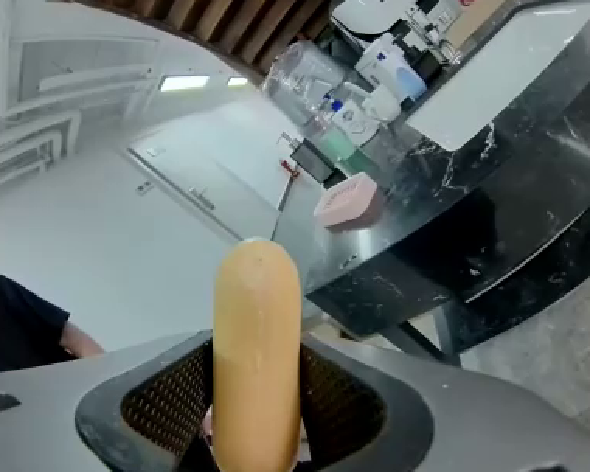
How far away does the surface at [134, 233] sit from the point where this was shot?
1.65 m

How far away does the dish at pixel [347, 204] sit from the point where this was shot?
0.40 m

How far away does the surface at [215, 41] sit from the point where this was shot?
1.62 m

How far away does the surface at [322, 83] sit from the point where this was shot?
1.34 m

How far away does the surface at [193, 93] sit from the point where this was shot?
3.48 m

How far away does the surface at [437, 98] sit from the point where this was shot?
0.43 m

